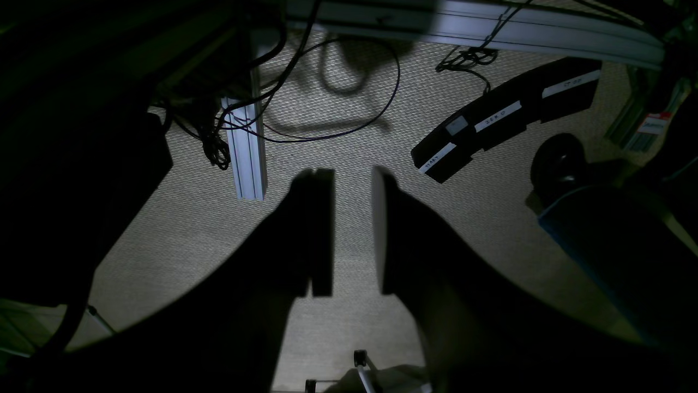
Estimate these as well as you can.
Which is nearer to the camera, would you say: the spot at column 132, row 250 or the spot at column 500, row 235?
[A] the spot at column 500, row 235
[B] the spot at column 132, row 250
B
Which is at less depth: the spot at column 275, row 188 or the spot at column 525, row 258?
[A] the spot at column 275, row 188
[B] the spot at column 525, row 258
A
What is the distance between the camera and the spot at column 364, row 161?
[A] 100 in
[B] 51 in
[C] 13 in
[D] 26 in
D
